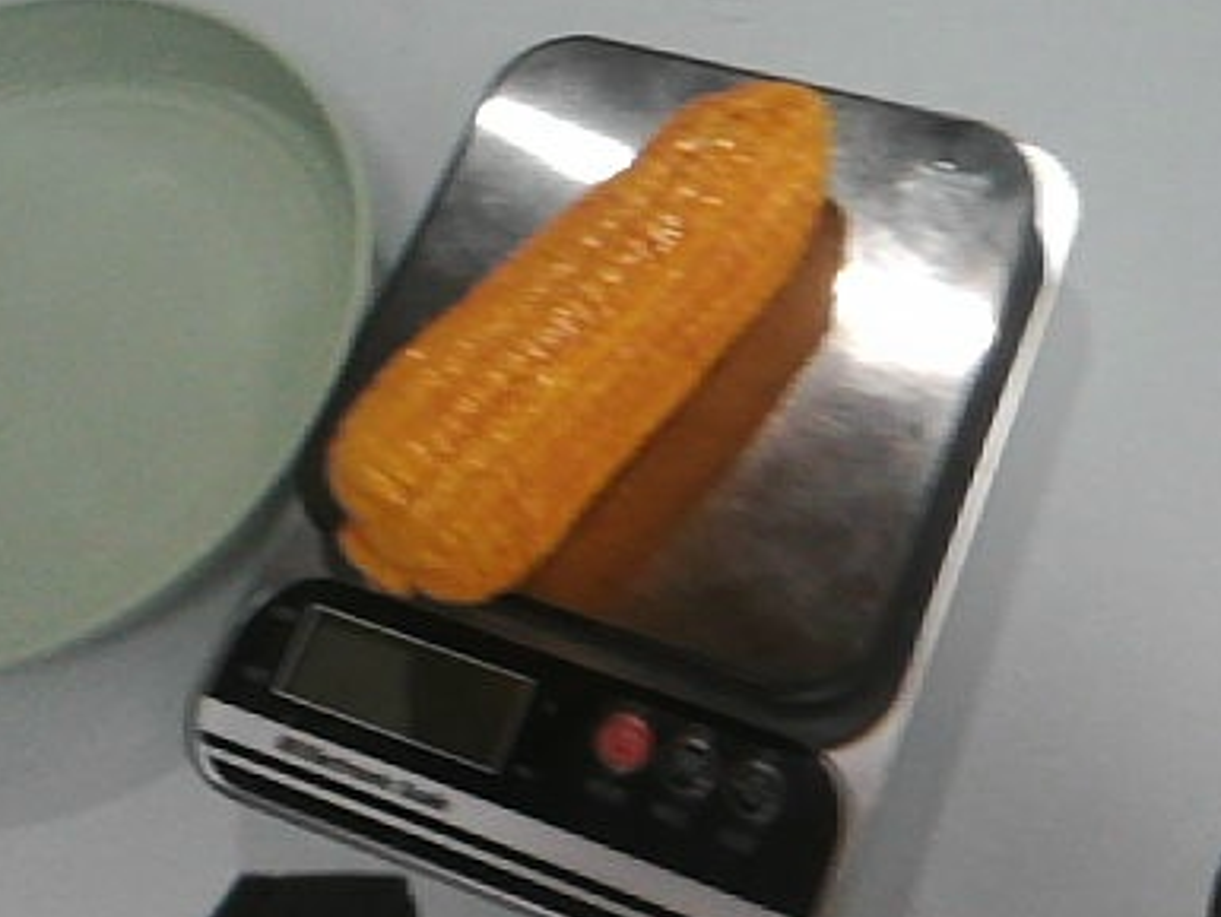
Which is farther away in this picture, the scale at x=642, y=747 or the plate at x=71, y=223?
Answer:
It's the plate.
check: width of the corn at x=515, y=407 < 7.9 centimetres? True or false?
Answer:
True
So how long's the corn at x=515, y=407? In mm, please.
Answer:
Somewhere around 133 millimetres.
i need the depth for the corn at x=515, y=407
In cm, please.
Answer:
Roughly 29.5 centimetres.
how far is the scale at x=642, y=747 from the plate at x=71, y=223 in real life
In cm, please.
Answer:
Just about 22.6 centimetres.
